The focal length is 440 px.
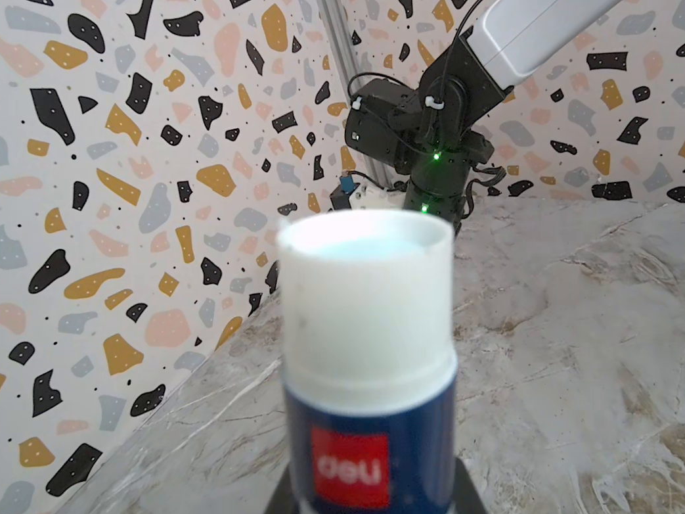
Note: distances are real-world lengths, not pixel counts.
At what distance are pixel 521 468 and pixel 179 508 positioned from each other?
13.25 inches

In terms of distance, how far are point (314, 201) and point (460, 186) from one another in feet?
1.416

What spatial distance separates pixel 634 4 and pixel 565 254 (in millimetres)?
318

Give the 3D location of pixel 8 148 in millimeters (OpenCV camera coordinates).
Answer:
(-340, -105, 482)

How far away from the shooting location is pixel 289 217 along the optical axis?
0.772 metres

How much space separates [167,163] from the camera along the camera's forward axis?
1.988 ft

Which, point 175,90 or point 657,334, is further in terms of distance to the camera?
point 175,90

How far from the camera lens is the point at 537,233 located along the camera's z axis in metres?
0.611

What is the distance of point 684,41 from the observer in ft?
1.708

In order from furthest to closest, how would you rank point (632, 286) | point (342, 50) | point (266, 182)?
point (342, 50), point (266, 182), point (632, 286)

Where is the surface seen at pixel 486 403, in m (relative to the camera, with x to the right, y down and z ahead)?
(0.145, 0.136, 0.434)

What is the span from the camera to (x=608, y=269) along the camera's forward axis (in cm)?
51.3

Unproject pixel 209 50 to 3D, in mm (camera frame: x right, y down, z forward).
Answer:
(-184, -271, 628)

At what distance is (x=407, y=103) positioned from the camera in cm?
40.1

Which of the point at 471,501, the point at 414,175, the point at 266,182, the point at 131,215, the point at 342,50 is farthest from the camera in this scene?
the point at 342,50

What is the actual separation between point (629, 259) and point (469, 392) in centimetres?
26.3

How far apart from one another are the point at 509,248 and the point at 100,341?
54.1 centimetres

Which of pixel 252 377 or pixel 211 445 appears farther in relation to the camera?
pixel 252 377

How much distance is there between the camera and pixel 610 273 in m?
0.507

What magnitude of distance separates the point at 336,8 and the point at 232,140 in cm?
30.4

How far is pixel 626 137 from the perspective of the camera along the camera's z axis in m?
0.621

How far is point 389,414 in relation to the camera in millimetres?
55

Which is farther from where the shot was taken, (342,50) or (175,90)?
(342,50)
